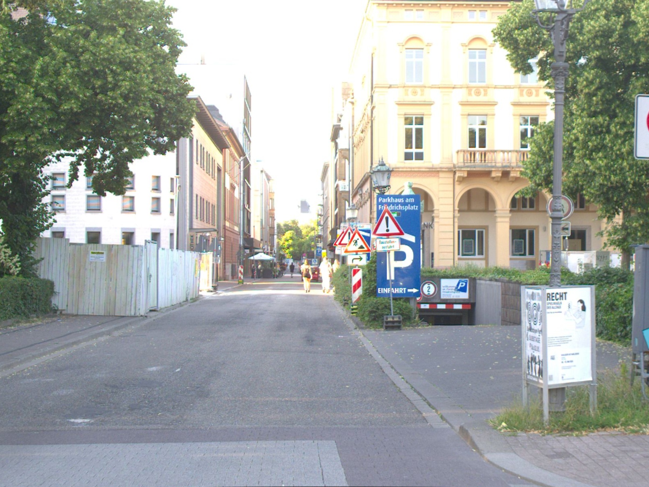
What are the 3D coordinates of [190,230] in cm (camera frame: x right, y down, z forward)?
(-728, -69, 7523)

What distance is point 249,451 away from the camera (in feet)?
38.6

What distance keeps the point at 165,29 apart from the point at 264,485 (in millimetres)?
30342

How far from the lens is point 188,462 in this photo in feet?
36.9

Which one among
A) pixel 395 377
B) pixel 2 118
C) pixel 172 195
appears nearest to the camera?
pixel 395 377

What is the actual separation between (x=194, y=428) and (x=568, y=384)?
12.7 feet

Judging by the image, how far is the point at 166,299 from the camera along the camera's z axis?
4428 cm

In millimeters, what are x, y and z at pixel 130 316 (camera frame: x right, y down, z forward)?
(-5481, 2048, 39114)

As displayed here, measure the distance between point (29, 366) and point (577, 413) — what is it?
11.5 meters

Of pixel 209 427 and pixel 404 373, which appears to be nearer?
pixel 209 427

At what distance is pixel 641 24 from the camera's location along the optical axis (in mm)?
47258

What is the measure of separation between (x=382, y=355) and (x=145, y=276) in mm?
15079

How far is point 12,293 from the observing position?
104ft

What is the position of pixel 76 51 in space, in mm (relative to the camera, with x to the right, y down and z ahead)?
(-6189, -4748, 34584)

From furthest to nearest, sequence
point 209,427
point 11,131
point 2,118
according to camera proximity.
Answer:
point 2,118 > point 11,131 > point 209,427

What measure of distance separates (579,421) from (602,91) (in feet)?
113

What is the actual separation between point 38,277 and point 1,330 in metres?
7.99

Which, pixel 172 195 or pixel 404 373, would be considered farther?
pixel 172 195

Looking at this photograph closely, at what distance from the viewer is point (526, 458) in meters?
11.3

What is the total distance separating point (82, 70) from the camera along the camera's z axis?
33.6 meters

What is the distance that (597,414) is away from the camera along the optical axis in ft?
41.9

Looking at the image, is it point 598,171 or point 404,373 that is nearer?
point 404,373

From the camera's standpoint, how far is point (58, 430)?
13.6 m
